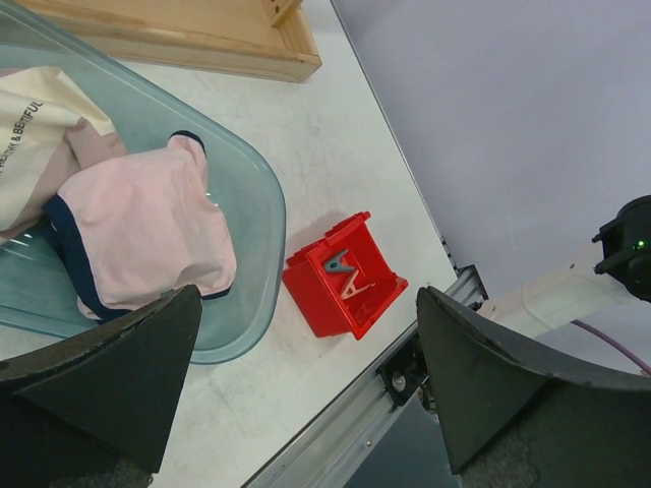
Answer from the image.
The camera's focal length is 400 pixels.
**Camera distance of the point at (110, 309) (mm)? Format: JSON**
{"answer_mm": 328}

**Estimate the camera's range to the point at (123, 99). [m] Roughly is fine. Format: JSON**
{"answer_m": 0.39}

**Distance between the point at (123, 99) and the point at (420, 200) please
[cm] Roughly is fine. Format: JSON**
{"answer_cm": 59}

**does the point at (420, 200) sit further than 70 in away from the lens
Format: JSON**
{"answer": false}

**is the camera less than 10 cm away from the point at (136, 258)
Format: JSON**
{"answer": false}

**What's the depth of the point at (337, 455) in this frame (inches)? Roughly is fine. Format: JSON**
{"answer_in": 20}

